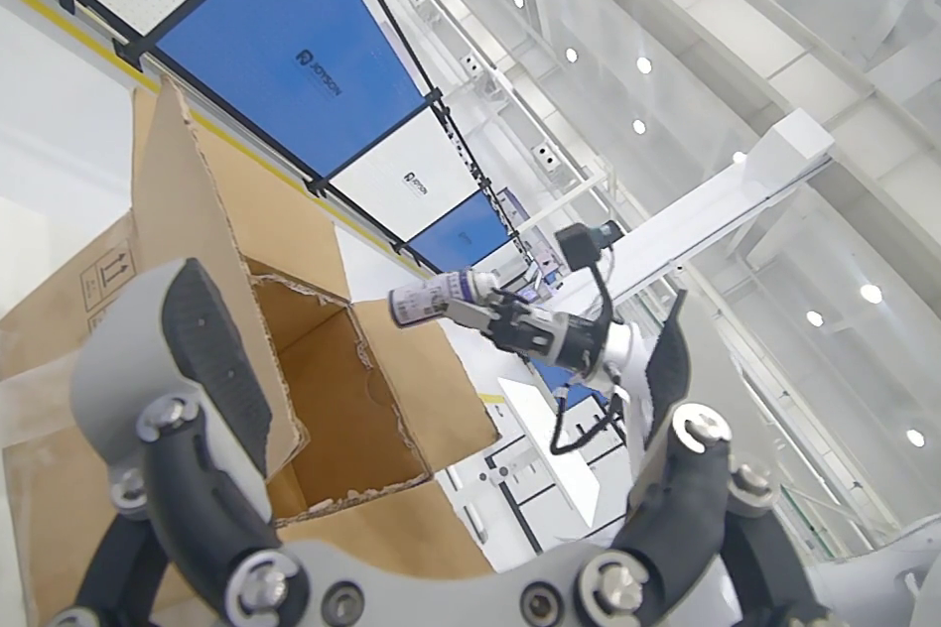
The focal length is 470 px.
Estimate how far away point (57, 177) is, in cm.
135.3
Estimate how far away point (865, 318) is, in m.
5.11
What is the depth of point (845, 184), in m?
4.67
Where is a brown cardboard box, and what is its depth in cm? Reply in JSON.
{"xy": [94, 288], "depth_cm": 30.5}
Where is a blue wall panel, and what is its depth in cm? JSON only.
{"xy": [292, 58], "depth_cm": 243.9}
